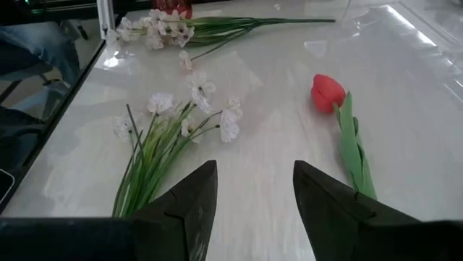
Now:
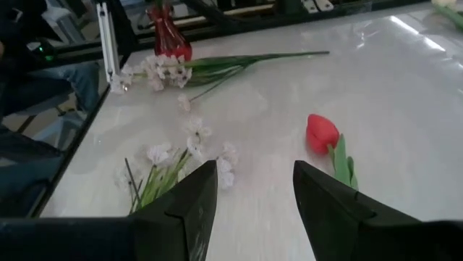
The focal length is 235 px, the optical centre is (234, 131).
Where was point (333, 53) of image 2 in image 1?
[339, 21]
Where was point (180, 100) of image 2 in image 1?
[181, 57]
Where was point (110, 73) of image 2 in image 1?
[105, 30]
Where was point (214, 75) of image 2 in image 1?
[217, 35]
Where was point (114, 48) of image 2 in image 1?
[110, 4]
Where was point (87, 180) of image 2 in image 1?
[82, 132]
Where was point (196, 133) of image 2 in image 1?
[199, 88]
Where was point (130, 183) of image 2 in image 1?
[131, 131]
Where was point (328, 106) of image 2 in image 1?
[332, 71]
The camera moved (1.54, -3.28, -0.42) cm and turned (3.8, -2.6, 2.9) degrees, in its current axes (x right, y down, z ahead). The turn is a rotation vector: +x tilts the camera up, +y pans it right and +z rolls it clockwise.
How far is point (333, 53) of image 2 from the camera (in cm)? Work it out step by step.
Same point in image 1: (339, 21)
Lens distortion: small
Without the rotation = (339, 21) rotated by (-3.8, 2.6, -2.9) degrees = (343, 32)
Parallax in y = 32 - 53 = -21 px
Pixels from centre = 32 - 131 = -99 px
Depth = (focal length × move down - pixels from centre × move ahead) / parallax = (235 × (-3.28) - (-99) × (-0.42)) / (-21) = (-770.8 - 41.58) / (-21) = -812.38 / (-21) = 38.7 cm
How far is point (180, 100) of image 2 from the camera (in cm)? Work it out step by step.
Same point in image 1: (181, 57)
Lens distortion: small
Without the rotation = (181, 57) rotated by (-3.8, 2.6, -2.9) degrees = (190, 77)
Parallax in y = 77 - 100 = -23 px
Pixels from centre = 77 - 131 = -54 px
Depth = (focal length × move down - pixels from centre × move ahead) / parallax = (235 × (-3.28) - (-54) × (-0.42)) / (-23) = (-770.8 - 22.68) / (-23) = -793.48 / (-23) = 34.5 cm
